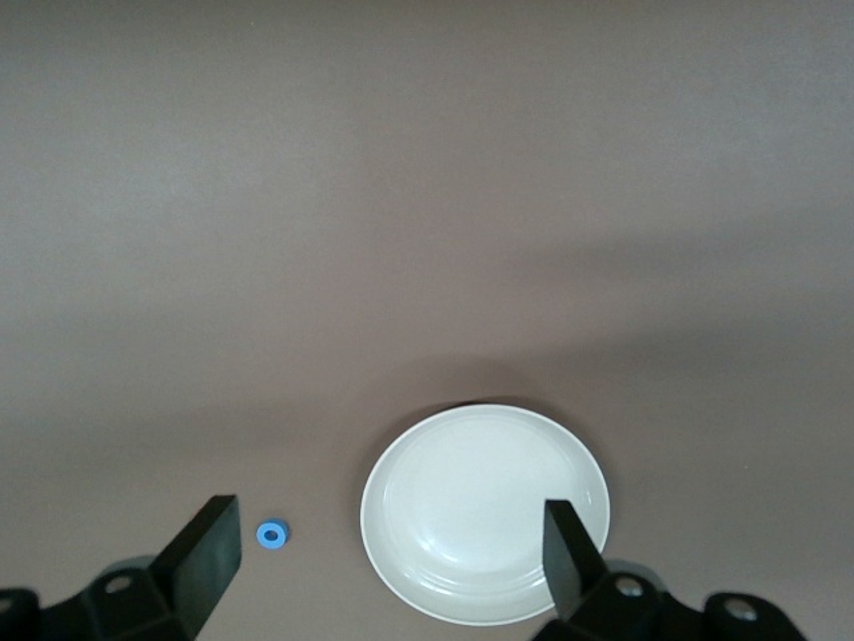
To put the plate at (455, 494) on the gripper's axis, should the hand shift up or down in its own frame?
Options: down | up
down
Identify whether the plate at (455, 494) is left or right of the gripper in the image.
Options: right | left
right
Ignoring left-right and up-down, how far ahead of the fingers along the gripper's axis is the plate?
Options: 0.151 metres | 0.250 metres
0.250 metres
